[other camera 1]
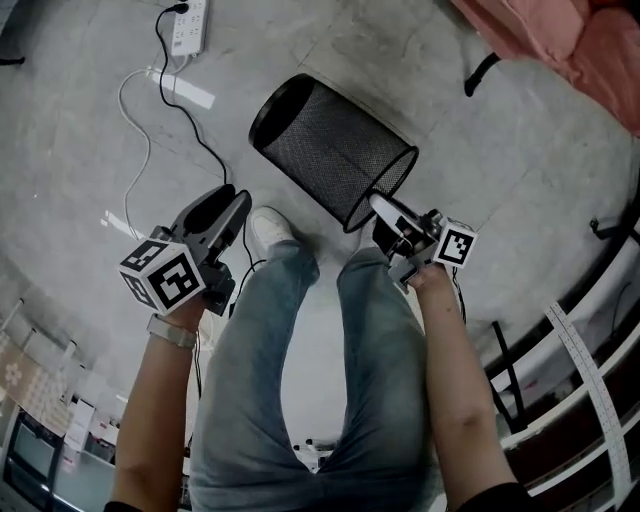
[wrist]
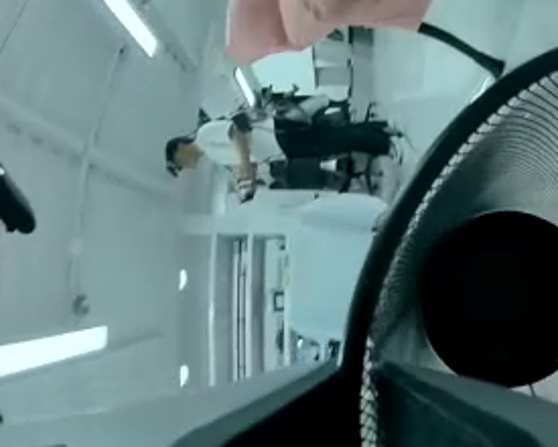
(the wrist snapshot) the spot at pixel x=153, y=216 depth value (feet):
14
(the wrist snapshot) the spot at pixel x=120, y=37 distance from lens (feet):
11
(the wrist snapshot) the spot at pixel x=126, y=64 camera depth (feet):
11
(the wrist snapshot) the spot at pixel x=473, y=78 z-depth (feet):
2
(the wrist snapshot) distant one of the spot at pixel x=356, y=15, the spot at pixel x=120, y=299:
spot at pixel x=120, y=299
